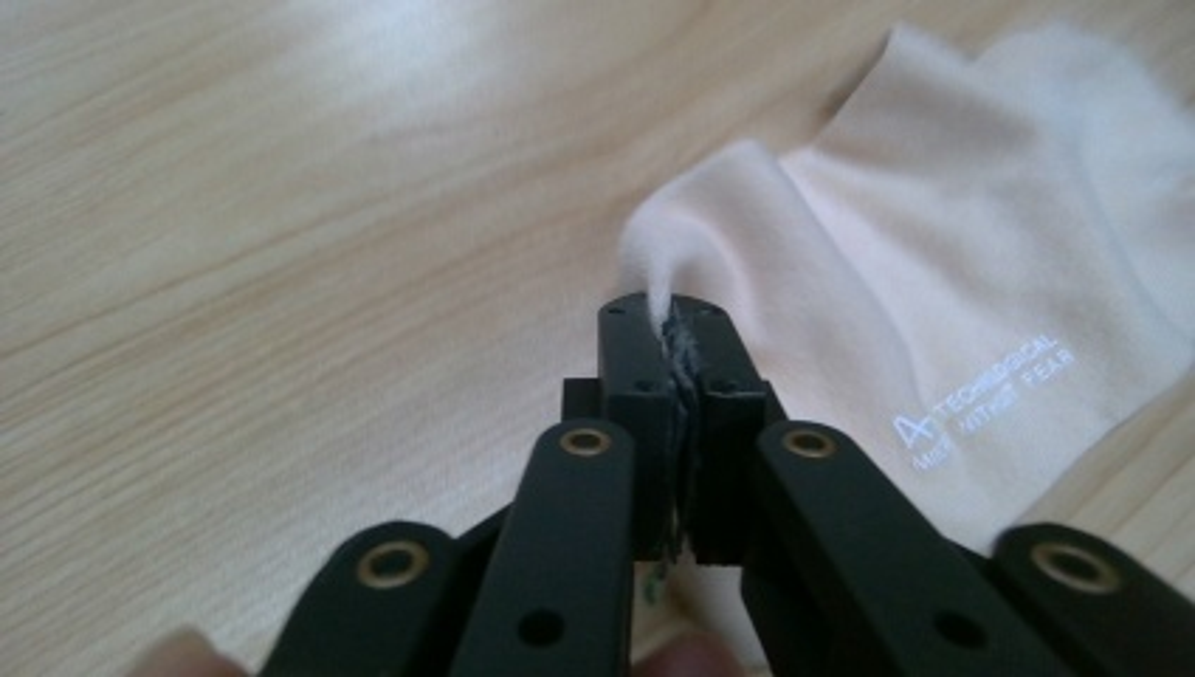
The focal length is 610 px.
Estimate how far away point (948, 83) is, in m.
0.14
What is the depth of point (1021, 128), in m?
0.14
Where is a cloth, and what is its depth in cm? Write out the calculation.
Position in the image: (942, 260)
Opposite edges: (833, 121), (1109, 430)
Apparent span = √((1109 − 833)² + (430 − 121)²) = 414 px
Actual span ≈ 8.5 cm
Depth = focal length × actual span ÷ apparent span = 610 × 8.5 ÷ 414 = 12.5 cm
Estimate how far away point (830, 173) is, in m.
0.13
